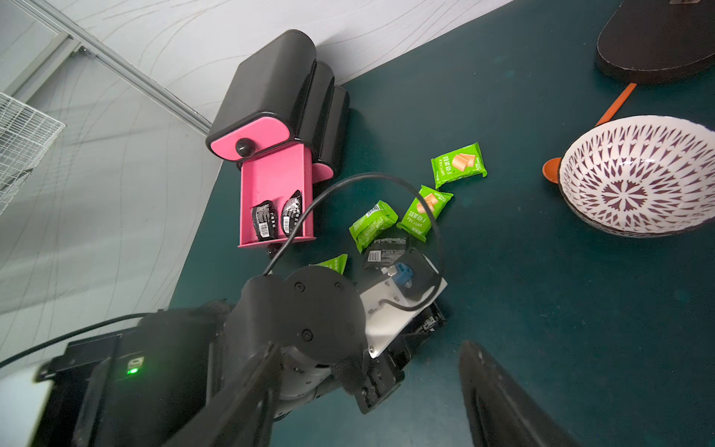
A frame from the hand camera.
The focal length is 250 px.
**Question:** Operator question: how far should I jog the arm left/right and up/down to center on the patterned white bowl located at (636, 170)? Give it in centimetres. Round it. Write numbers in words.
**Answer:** Right twenty-eight centimetres; up one centimetre

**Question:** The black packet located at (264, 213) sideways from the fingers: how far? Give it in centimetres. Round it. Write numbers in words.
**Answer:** Left nineteen centimetres

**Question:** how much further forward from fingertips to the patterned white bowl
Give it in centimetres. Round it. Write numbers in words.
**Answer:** Nineteen centimetres

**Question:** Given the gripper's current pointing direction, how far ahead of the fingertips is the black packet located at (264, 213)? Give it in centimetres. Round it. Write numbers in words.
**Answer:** Thirty-six centimetres

